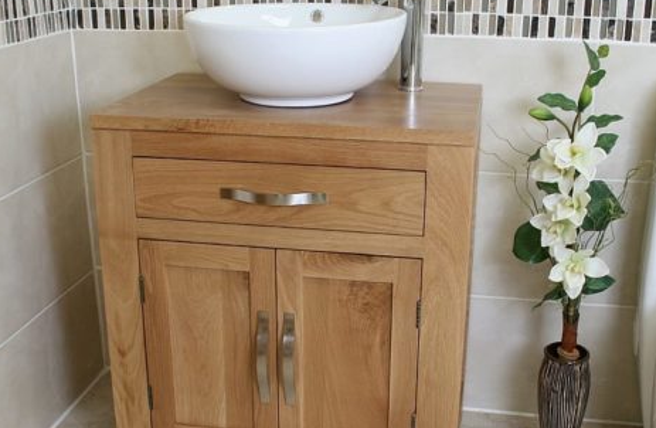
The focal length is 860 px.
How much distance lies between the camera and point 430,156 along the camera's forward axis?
1.38 m

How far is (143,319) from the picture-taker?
160 centimetres

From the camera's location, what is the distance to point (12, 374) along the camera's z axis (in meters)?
1.76

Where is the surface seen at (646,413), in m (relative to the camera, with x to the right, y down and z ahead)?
(0.63, 0.39, 1.69)

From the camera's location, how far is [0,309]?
1713mm

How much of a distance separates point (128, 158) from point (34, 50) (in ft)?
1.52

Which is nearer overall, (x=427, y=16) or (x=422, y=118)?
(x=422, y=118)

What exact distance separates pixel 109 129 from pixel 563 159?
2.59 ft

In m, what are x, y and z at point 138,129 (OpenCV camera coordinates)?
(-0.32, -0.14, 1.47)

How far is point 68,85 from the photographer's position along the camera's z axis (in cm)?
193

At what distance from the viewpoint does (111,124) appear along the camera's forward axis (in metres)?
1.48

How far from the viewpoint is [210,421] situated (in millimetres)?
1645

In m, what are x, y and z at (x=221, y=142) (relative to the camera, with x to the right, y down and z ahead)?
(-0.18, -0.12, 1.45)

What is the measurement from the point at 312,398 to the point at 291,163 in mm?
447

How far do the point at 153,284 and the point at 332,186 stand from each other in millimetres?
394

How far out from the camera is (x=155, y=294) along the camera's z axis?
1.58 m

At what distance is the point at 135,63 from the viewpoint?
192cm

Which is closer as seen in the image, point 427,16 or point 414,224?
point 414,224

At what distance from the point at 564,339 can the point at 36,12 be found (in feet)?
4.15

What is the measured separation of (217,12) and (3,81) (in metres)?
0.44

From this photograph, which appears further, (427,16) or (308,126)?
(427,16)
